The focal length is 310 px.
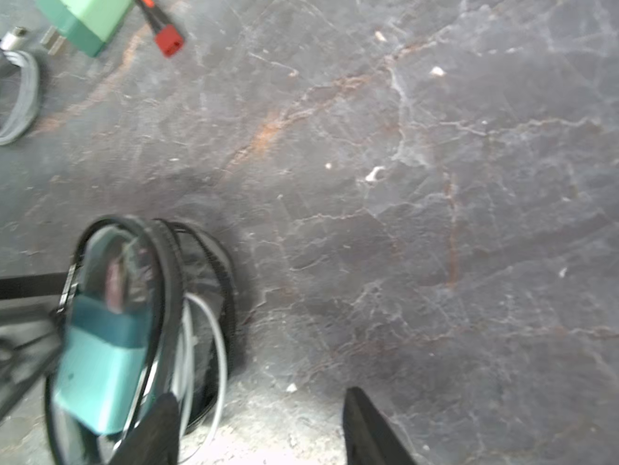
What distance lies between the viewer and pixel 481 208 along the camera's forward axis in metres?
0.135

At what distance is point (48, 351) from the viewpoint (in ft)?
0.280

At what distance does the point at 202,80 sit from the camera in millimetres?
170

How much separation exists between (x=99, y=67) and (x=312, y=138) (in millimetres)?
157

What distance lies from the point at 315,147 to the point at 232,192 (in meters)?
0.046

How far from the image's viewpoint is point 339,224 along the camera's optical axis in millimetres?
145

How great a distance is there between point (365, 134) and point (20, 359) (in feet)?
0.494

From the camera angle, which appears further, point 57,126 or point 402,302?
point 57,126

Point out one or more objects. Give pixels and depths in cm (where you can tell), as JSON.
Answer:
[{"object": "teal plug adapter", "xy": [102, 365], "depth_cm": 10.1}, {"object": "white cable coil", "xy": [4, 97]}, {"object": "loose teal adapter", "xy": [85, 7], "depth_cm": 16.6}]

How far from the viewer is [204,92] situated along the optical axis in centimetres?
16.9

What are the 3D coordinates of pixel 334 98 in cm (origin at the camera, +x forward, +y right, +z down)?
(15.3, 1.0, -5.9)

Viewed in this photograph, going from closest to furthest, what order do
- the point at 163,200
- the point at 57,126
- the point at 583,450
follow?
the point at 583,450
the point at 163,200
the point at 57,126

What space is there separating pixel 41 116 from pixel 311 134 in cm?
19.9

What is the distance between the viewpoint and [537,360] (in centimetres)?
12.5

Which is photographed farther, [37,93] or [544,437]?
[37,93]

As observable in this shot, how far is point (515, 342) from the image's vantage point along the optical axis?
127 mm

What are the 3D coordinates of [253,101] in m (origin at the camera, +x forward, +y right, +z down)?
(0.162, -0.030, -0.064)

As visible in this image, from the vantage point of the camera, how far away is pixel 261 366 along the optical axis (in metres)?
0.144
